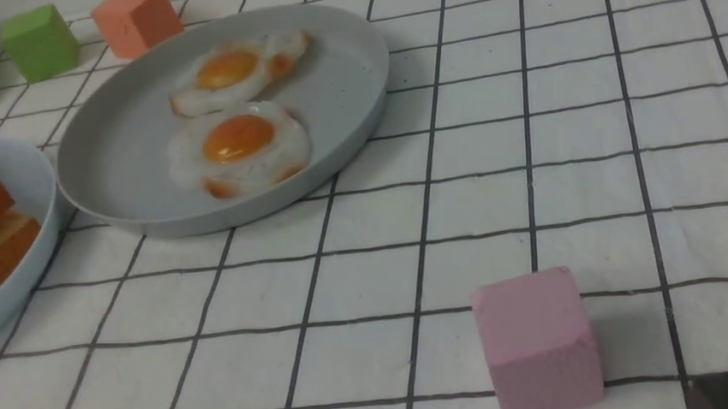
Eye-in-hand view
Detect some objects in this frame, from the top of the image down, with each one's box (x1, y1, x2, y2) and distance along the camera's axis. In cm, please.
green cube: [0, 4, 80, 83], 51.5 cm
gray plate: [57, 5, 389, 237], 42.9 cm
fried egg: [170, 30, 310, 117], 45.3 cm
fried egg: [168, 102, 311, 199], 40.3 cm

